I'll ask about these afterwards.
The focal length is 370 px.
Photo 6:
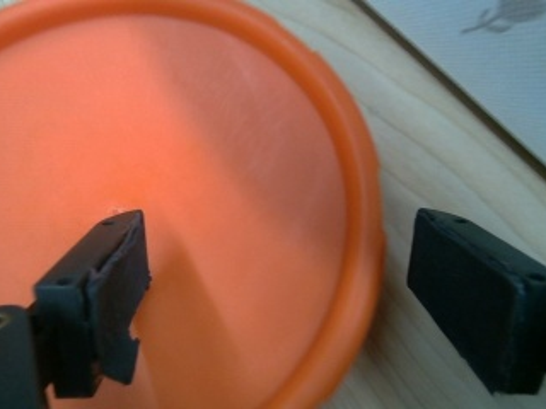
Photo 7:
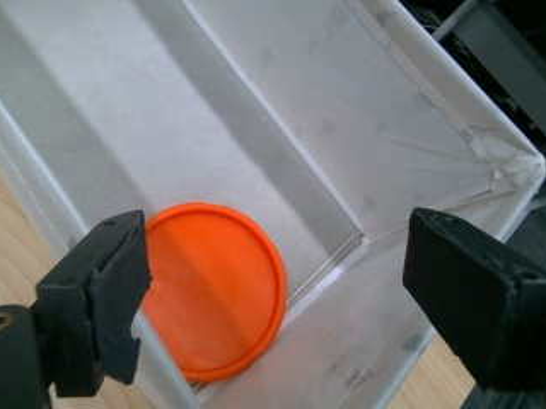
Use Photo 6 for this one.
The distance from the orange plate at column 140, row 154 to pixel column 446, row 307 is 83 mm.
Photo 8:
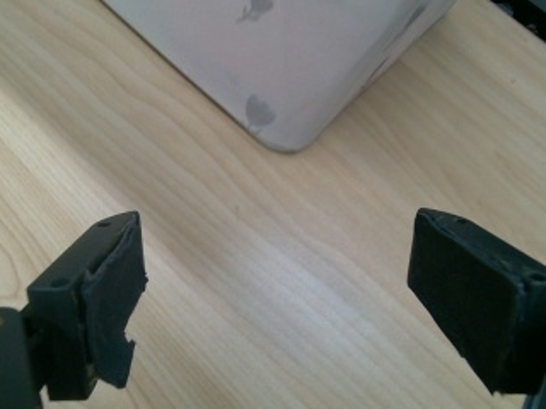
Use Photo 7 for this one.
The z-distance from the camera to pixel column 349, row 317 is 266 mm.
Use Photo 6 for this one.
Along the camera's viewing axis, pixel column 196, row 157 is 100 mm out.
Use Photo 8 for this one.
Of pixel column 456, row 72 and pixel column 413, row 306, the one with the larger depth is pixel column 456, row 72.
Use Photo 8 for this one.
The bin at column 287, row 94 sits 191 mm from the camera.
